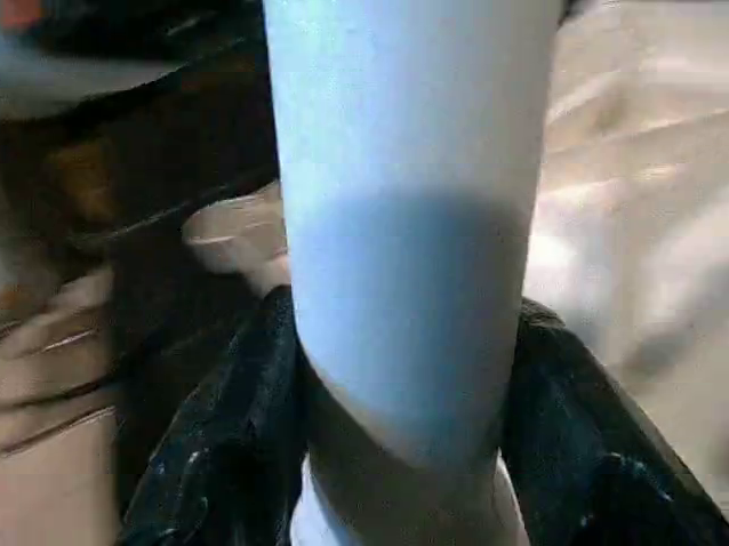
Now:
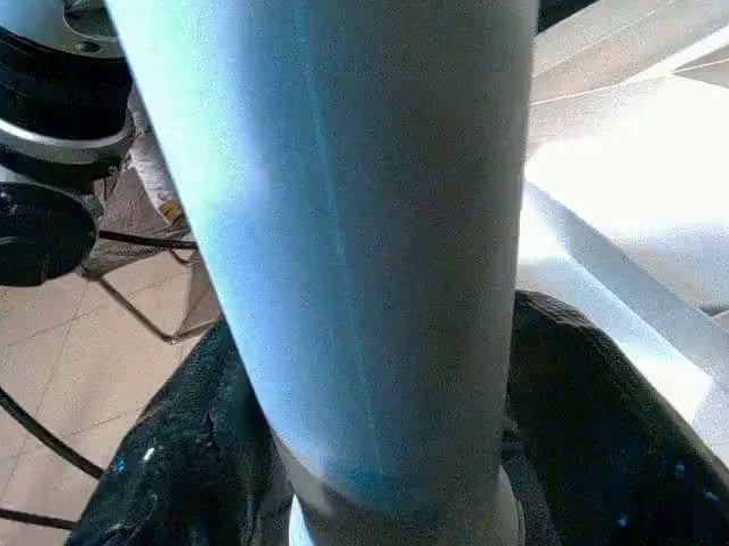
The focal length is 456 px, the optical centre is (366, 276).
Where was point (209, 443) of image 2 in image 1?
on the gripper
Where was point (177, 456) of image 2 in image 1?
on the gripper
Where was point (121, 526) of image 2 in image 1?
on the gripper
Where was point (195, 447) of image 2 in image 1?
on the gripper
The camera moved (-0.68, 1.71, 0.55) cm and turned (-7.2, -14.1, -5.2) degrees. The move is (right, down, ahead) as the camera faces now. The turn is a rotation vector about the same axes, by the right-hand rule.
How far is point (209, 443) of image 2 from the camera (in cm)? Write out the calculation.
In image 1: it moves with the camera, so can't triangulate
Estimated depth ≈ 6.2 cm
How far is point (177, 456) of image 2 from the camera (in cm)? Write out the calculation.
In image 1: it moves with the camera, so can't triangulate
Estimated depth ≈ 5.9 cm
